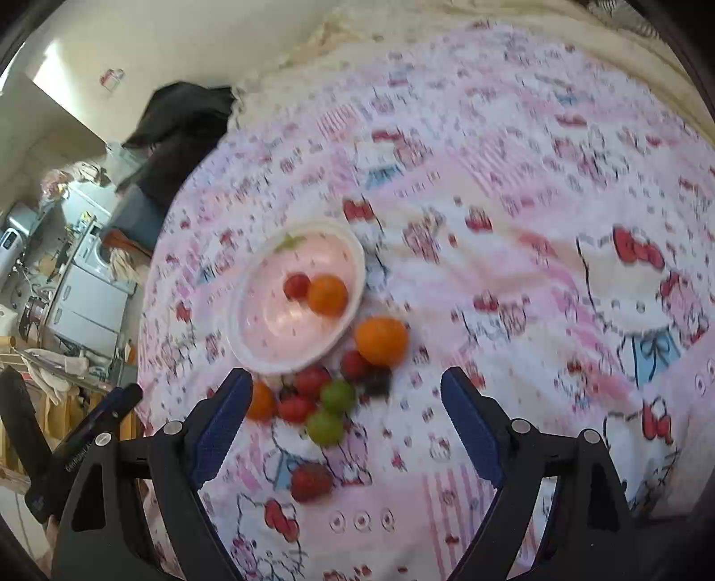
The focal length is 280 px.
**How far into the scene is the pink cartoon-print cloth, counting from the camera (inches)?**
8.1 in

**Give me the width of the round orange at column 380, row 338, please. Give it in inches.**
1.7 in

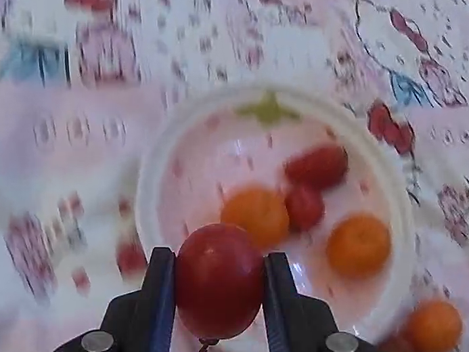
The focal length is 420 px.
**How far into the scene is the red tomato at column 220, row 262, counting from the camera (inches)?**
4.4 in

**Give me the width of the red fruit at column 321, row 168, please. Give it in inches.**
1.2 in

